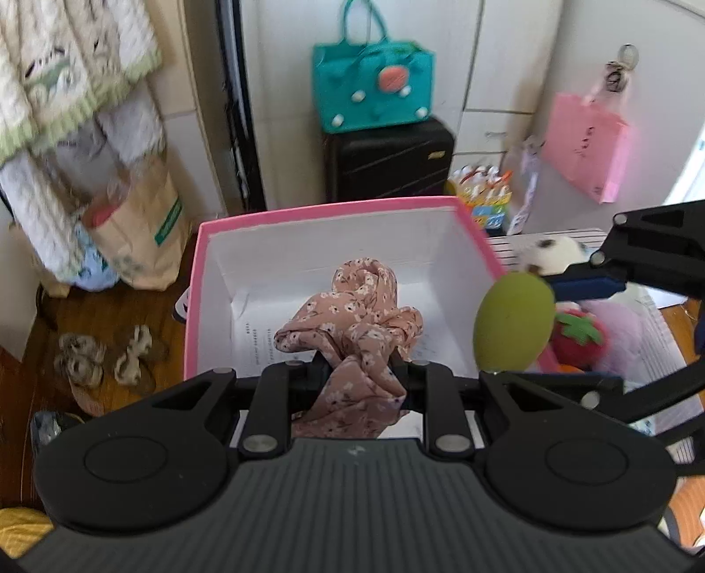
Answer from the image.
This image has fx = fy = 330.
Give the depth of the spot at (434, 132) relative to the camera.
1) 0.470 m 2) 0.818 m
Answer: 2
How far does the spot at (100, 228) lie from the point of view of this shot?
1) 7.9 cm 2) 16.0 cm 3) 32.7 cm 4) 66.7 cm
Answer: 4
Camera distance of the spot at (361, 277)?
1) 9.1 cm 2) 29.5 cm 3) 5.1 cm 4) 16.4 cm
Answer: 4
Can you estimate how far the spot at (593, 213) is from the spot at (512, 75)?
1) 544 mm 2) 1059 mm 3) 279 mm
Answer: 1
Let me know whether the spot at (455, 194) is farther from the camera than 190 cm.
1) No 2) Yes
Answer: 1
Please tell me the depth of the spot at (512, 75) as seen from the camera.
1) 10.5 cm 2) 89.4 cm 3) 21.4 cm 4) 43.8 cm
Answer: 2
